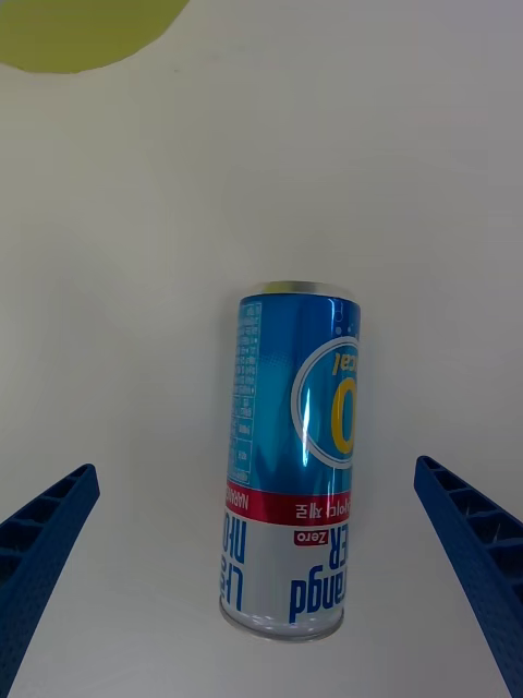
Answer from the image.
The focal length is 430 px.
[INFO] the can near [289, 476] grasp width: 4.9cm
